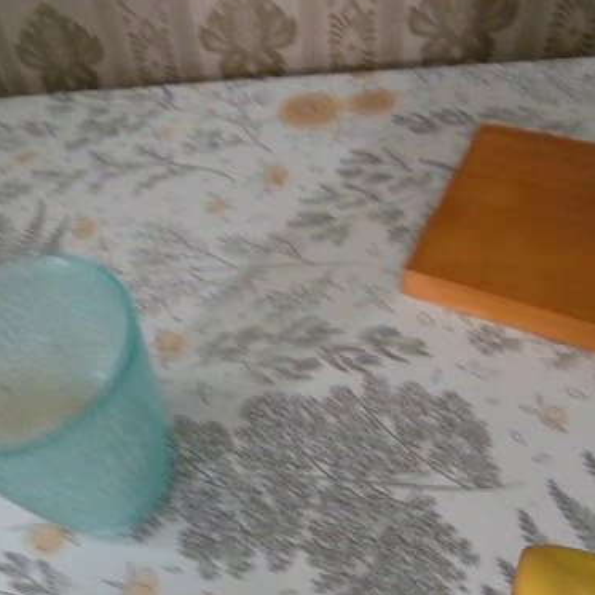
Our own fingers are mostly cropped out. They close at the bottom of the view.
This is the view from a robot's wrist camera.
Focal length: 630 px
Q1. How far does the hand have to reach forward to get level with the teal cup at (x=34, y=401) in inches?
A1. About 5.8 inches.

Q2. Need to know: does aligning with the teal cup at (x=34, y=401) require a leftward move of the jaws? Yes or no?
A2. Yes.

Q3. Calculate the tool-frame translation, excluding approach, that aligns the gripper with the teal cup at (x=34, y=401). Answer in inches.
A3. Left: 3.1 inches, then down: 2.1 inches.

